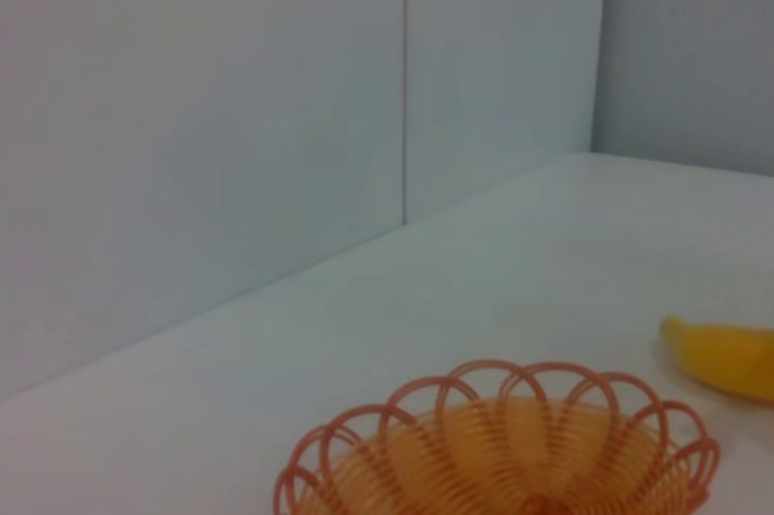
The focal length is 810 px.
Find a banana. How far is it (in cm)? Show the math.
Location: (729, 353)
Endpoints: (713, 387), (722, 325)
Apparent size = sqrt((722 - 713)^2 + (387 - 325)^2) = 63 px
True size ≈ 3.4 cm
Depth = focal length * true size / apparent size = 810 * 3.4 / 63 = 43.7 cm
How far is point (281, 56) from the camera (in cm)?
52.8
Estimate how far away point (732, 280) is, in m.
0.560
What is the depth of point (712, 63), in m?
0.832
